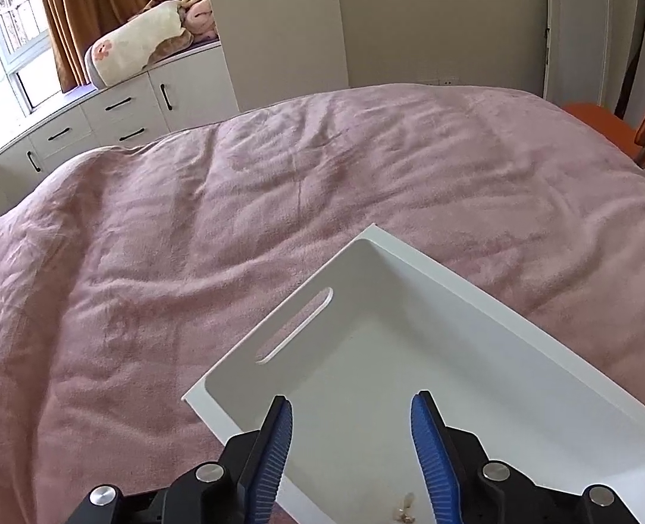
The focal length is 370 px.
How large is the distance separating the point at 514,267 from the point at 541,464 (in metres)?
0.20

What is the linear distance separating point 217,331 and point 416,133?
411 mm

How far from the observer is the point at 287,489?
16.5 cm

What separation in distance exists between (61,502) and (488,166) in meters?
0.64

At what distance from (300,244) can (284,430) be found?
1.055ft

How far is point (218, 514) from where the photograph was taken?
61 millimetres

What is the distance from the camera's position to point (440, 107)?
593mm

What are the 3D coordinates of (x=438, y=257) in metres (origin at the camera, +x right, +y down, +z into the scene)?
(0.120, -0.006, 0.368)

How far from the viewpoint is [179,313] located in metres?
0.37

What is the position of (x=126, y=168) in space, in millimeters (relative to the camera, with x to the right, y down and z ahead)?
(-379, -193, 622)

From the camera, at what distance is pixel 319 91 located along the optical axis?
1150mm

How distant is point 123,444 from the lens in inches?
10.49

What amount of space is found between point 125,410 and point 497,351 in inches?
12.88

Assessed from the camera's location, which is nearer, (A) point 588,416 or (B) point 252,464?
(B) point 252,464

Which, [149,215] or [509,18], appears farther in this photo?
[509,18]

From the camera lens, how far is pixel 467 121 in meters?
0.55

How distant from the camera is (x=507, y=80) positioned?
1.22 meters

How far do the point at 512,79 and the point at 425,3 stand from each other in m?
0.50

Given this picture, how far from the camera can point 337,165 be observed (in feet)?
1.66

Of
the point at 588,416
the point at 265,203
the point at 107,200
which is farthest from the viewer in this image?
the point at 107,200

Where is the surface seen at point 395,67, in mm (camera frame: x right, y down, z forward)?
(241, -696, 1145)

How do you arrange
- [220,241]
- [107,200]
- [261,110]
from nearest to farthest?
[220,241] → [107,200] → [261,110]
